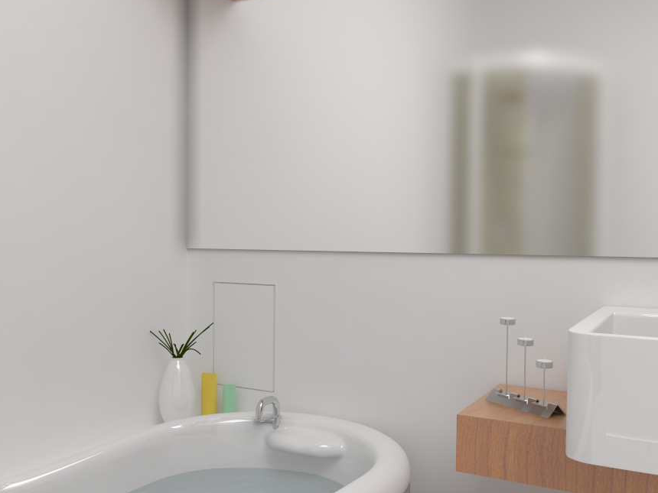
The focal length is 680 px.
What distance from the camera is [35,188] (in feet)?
5.63

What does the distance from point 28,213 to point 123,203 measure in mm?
327

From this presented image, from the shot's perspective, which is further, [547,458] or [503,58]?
[503,58]

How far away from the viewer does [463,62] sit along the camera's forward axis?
1787 millimetres

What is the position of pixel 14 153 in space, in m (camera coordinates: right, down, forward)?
(-0.77, -0.23, 1.66)

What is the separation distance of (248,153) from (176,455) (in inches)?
36.2

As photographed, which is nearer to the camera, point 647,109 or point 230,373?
point 647,109

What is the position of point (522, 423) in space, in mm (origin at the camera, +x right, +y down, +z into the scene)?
(392, 359, 1372)

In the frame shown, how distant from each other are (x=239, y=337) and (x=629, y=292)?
1.14 metres

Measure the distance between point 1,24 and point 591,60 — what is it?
4.65 ft

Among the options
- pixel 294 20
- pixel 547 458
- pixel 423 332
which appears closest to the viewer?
pixel 547 458

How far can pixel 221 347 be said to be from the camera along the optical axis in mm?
2177

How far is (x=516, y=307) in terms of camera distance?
5.69 ft

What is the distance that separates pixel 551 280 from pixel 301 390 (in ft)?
2.63

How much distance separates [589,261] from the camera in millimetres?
1650

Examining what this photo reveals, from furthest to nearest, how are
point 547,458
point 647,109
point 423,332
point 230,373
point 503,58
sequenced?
point 230,373
point 423,332
point 503,58
point 647,109
point 547,458

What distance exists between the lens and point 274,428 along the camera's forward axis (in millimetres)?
1918

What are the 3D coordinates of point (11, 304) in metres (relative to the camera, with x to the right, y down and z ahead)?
(-0.78, 0.14, 1.66)

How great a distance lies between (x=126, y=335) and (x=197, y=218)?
17.7 inches

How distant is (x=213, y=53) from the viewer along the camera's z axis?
2.17m

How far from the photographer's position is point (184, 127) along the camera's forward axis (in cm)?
222

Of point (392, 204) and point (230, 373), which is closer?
point (392, 204)

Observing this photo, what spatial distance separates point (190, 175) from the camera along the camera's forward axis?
7.29ft
